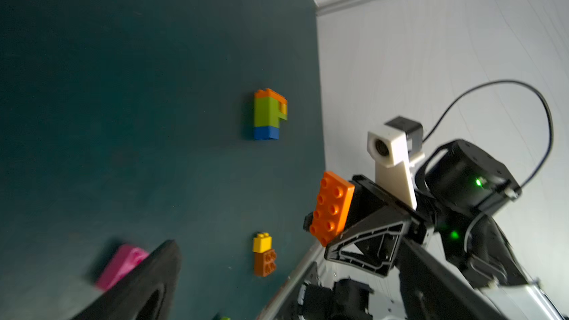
Seen from the camera, the pink brick seen at (130, 256) lies at a depth of 18.1 cm.
The orange oblong brick seen at (333, 197) measures 2.7 cm across.
From one end to the other, the orange oblong brick seen at (333, 197) is roughly 6.2 cm.
The blue brick seen at (264, 133) and the orange oblong brick seen at (333, 197) differ in depth, and the closer of them is the orange oblong brick.
